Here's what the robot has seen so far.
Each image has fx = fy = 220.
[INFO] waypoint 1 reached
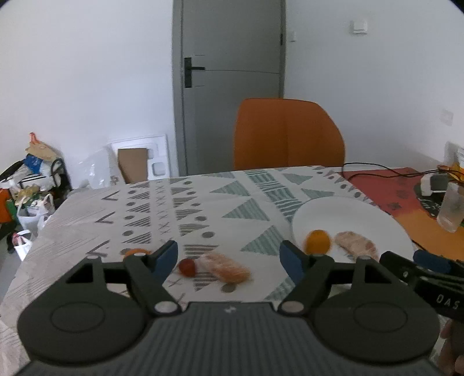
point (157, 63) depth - 1.3 metres
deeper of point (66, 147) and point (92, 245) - point (66, 147)
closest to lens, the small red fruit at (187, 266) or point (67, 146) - the small red fruit at (187, 266)
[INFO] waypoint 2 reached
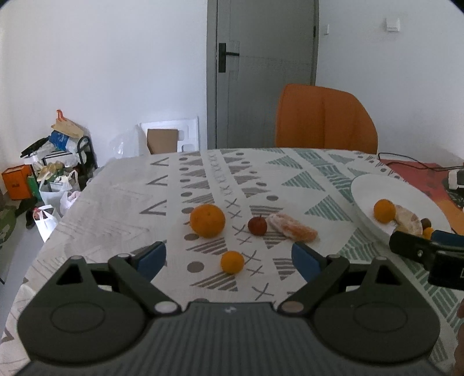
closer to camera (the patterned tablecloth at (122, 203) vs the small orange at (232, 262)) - the small orange
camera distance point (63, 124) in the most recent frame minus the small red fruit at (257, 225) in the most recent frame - 1.0 metres
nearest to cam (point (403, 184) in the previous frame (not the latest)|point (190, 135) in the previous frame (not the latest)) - point (403, 184) in the previous frame (not the latest)
